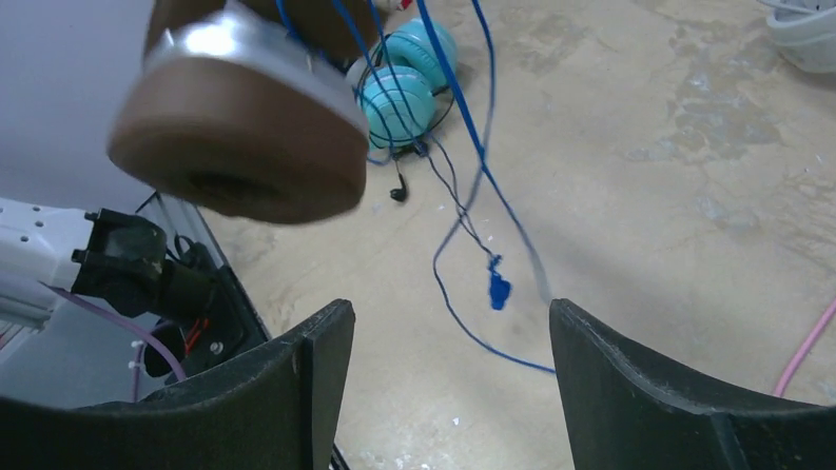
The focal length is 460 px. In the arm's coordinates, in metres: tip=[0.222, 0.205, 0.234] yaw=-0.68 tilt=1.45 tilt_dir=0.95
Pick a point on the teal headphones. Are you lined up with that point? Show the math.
Teal headphones: at (418, 74)
Going straight down, the gripper lands at: (589, 427)
Error right in the image ≈ -0.112 m
Error up in the image ≈ 0.362 m
Image right, in the arm's axes = (cos(yaw), sin(yaw)) = (cos(-0.68), sin(-0.68)) = (0.778, -0.629)
Image up, in the arm's axes = (-sin(yaw), cos(yaw)) = (0.629, 0.778)
Move = error right * image right + error up * image up = -0.112 * (0.778, -0.629) + 0.362 * (0.629, 0.778) = (0.141, 0.352) m
New position = tip + move = (0.222, 0.205) + (0.141, 0.352) = (0.363, 0.557) m
Length of the move = sqrt(0.141^2 + 0.352^2) = 0.379 m
Lined up (within 0.02 m)? 0.379 >= 0.02, so no
